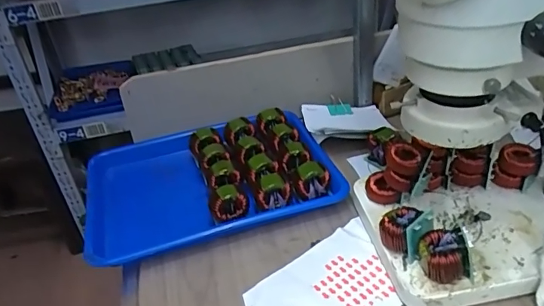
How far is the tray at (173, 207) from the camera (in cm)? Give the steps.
Opposite edges: (83, 256), (347, 181)
Physical span ≈ 38.2 cm
Span in the image = √((347 − 83)² + (256 − 181)²) = 274 px
Focal length ≈ 450 px
Distance = focal length × physical span ÷ span in the image = 450 × 38.2 ÷ 274 = 62.7 cm
